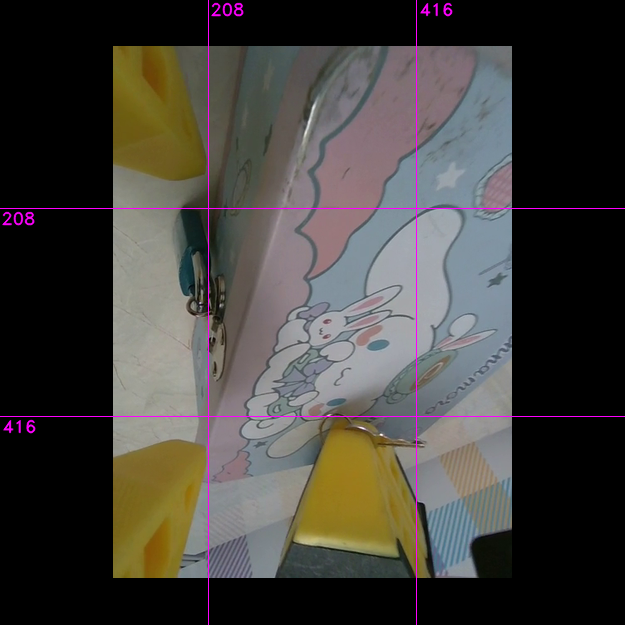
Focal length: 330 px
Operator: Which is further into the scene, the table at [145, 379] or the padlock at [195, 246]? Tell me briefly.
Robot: It's the table.
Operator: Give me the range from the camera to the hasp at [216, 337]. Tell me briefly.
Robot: Its depth is about 0.102 metres.
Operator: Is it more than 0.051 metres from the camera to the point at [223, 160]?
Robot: Yes.
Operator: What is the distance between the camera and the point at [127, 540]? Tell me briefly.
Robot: About 0.055 metres.
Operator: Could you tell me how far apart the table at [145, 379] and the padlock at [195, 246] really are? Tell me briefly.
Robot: It comes to 0.119 metres.
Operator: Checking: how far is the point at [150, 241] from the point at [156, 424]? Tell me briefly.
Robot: Straight line: 0.160 metres.
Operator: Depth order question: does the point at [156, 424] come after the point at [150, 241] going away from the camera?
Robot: Yes.
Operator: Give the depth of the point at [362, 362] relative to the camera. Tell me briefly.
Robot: 0.109 metres.
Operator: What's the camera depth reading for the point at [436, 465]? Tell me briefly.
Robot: I'd say 0.697 metres.
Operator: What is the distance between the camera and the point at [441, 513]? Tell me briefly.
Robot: Roughly 0.643 metres from the viewpoint.
